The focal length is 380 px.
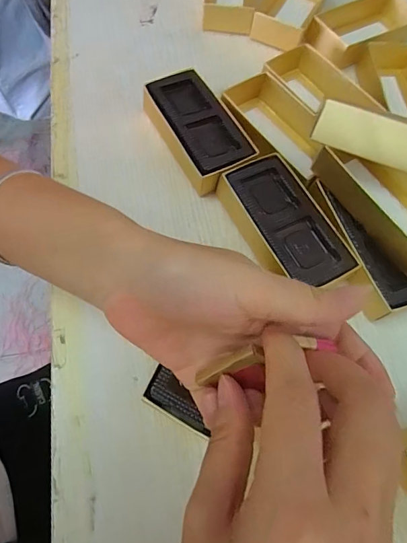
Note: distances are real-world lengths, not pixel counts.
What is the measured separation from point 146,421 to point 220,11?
15.99 inches

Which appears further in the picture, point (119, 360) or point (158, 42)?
point (158, 42)

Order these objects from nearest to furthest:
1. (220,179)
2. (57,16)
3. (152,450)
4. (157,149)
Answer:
(152,450) → (220,179) → (157,149) → (57,16)

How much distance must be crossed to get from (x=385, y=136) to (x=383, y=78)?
183 mm

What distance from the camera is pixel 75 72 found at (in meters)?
0.377

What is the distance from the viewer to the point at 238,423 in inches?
6.44

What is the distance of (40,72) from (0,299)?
630 millimetres

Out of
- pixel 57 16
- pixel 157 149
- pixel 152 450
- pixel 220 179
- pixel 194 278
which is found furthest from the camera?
pixel 57 16

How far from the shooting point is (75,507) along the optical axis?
24.4 centimetres

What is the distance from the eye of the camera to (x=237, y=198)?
0.307m

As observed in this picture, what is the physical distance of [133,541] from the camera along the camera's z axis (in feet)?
0.792

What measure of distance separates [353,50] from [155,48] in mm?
207

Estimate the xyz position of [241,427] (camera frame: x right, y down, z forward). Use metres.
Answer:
(0.015, 0.061, 0.162)

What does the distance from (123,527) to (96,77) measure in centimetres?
38.6

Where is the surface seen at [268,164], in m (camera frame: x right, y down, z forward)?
(0.053, -0.089, 0.315)

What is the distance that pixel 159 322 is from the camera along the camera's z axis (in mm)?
179

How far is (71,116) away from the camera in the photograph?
13.96 inches

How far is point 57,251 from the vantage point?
0.609 ft

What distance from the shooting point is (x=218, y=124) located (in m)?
0.326

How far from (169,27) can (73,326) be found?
1.136ft

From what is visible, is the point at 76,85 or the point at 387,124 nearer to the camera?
the point at 387,124

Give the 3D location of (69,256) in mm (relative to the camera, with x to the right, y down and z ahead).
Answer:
(-66, -8, 184)

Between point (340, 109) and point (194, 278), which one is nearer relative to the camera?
point (194, 278)
